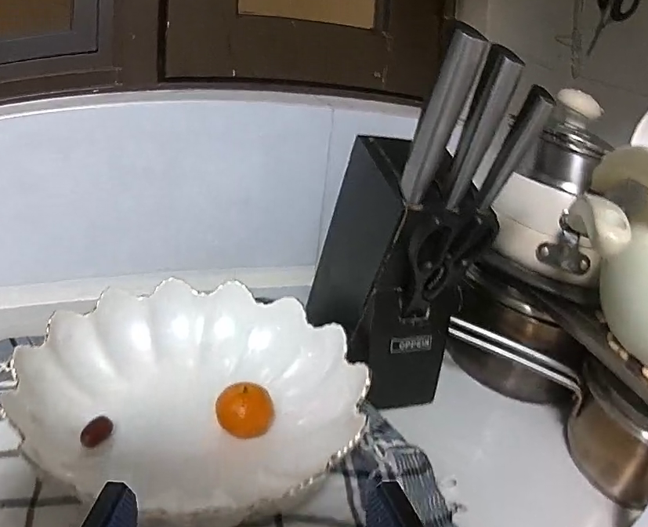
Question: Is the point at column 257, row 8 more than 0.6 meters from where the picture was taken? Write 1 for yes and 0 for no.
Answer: 0

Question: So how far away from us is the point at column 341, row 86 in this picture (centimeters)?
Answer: About 56.6 centimeters from the camera.

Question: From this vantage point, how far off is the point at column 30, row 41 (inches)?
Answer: The depth is 18.7 inches.

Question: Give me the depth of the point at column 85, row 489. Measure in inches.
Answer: Roughly 9.1 inches.

